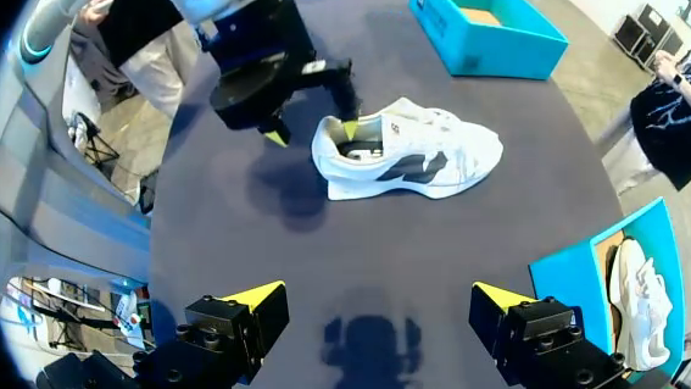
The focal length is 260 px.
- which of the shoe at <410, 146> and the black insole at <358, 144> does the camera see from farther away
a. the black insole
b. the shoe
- a
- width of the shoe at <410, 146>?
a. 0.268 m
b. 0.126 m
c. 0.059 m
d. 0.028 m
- b
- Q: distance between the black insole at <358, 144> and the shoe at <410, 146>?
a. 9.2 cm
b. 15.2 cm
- a
